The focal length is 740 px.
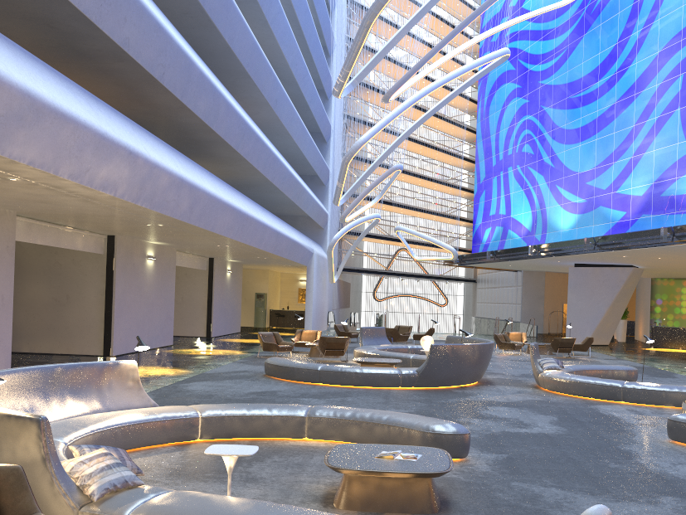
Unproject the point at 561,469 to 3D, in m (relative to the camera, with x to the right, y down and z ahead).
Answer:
(2.50, 2.43, 8.20)

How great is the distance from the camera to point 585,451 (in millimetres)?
9298

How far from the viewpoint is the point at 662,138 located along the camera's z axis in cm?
2793

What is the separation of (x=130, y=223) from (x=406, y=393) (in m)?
7.68

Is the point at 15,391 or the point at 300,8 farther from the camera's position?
the point at 300,8

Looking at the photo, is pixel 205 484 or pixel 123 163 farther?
pixel 123 163

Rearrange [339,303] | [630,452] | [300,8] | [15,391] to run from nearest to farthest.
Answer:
[15,391]
[630,452]
[300,8]
[339,303]

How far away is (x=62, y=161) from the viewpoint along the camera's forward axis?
34.7 feet

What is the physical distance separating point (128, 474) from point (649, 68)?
28.9 meters

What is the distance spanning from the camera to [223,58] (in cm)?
2339

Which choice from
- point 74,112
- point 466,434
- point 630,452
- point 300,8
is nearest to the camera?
point 466,434

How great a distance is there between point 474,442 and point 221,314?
24.5 meters

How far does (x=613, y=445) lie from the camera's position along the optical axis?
9750 millimetres

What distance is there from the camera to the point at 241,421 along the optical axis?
9.31 m

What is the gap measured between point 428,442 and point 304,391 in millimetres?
6370

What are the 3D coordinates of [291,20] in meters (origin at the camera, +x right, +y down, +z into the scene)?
(-2.29, -10.66, 33.98)

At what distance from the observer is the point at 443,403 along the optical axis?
1341 cm

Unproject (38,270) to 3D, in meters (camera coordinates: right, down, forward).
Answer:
(-8.64, 0.39, 21.28)

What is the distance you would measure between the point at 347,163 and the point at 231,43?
375 inches

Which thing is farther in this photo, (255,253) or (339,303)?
(339,303)

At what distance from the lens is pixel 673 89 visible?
90.2 feet

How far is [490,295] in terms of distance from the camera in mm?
58728

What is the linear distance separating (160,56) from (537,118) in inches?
1091
